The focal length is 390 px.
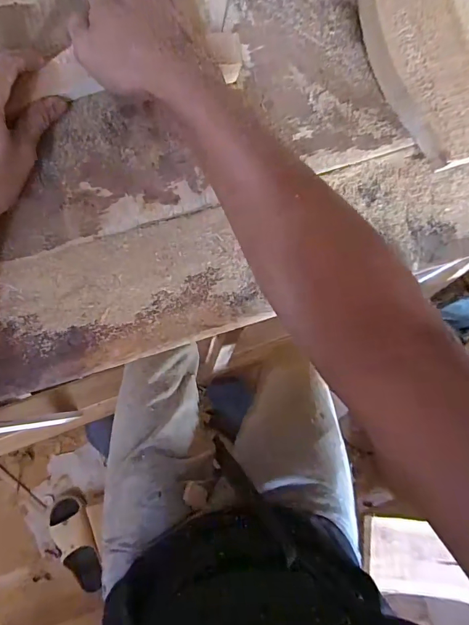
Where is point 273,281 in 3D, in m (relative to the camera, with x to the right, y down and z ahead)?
(0.024, -0.023, 0.304)

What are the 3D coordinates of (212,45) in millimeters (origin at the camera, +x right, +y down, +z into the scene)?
(-24, -238, 347)

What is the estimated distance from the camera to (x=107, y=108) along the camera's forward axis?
0.344 meters

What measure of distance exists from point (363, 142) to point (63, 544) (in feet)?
3.517

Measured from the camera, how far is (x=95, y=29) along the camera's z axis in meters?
0.294

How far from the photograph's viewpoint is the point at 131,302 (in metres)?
0.341

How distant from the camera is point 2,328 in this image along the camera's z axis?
0.306 metres

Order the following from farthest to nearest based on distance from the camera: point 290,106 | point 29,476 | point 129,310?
point 29,476, point 290,106, point 129,310

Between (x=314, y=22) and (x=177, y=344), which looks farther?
(x=314, y=22)

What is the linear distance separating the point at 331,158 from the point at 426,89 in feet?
0.337

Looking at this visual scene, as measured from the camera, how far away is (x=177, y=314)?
0.353 metres

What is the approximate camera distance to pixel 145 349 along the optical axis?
1.121ft

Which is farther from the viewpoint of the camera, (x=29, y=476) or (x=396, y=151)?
(x=29, y=476)

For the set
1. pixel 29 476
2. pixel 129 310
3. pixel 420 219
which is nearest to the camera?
pixel 129 310

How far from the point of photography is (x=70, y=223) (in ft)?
1.064

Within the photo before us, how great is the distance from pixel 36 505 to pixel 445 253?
3.596 feet

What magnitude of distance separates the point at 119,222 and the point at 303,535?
45.9cm

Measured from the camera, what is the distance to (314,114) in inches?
15.74

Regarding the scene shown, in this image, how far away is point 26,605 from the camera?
0.967 meters

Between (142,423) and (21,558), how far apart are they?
850 millimetres

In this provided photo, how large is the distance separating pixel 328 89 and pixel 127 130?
0.203 m

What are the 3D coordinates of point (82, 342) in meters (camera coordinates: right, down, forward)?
(-0.138, 0.027, 0.325)
